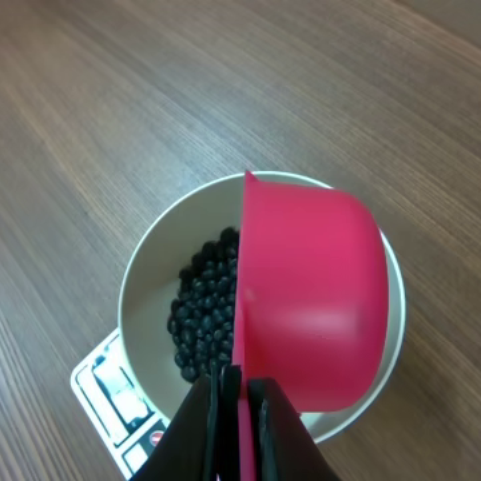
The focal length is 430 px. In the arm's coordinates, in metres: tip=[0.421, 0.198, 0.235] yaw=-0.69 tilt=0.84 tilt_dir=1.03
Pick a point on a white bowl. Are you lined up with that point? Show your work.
White bowl: at (203, 213)
Going straight down, the gripper lands at: (237, 398)
Gap right in the image ≈ -0.052 m
Gap up in the image ≈ 0.128 m
Image right, in the arm's axes = (cos(yaw), sin(yaw)) = (cos(-0.69), sin(-0.69)) = (0.771, -0.637)
Image up, in the arm's axes = (-sin(yaw), cos(yaw)) = (0.637, 0.771)
Move = gap right * image right + gap up * image up = -0.052 * (0.771, -0.637) + 0.128 * (0.637, 0.771) = (0.041, 0.132) m
Goal = tip + move = (0.421, 0.198) + (0.041, 0.132) = (0.462, 0.330) m
Distance to move = sqrt(0.041^2 + 0.132^2) = 0.138 m
Lined up (within 0.02 m)? 0.138 >= 0.02, so no
